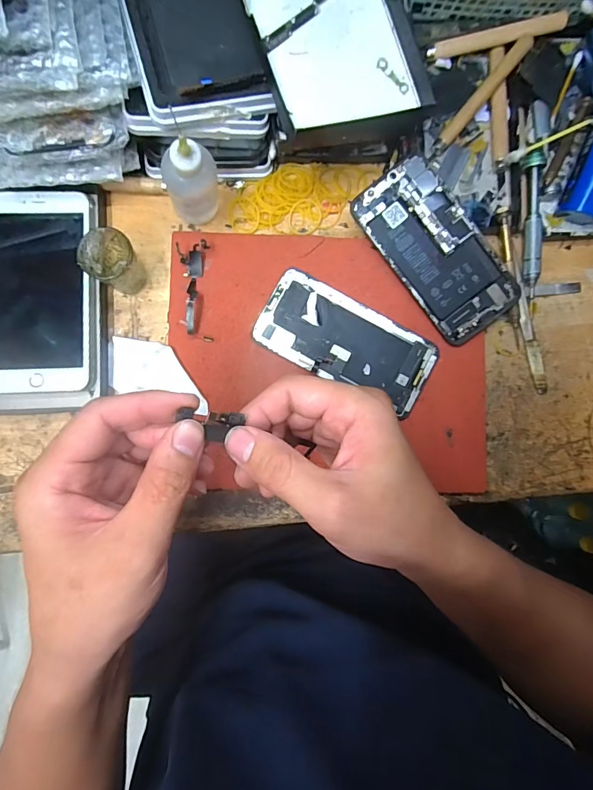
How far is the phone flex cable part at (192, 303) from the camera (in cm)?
32.1
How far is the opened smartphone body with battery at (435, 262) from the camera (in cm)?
32.7
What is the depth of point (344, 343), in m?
0.33
